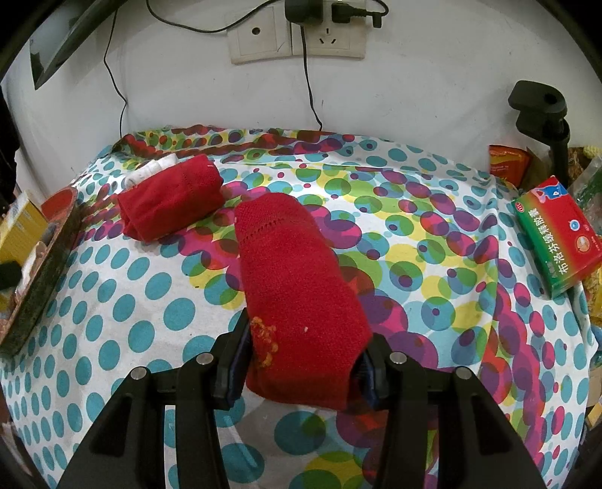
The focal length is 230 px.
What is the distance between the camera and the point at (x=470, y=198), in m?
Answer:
0.195 metres
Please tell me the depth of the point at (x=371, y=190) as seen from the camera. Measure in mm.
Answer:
202 millimetres
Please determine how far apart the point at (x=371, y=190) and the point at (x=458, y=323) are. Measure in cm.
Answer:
13.8 centimetres
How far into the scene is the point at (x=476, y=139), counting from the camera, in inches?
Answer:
8.4 inches
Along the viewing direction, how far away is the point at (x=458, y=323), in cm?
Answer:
11.4 centimetres
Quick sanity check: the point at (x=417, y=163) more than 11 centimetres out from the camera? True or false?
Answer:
True
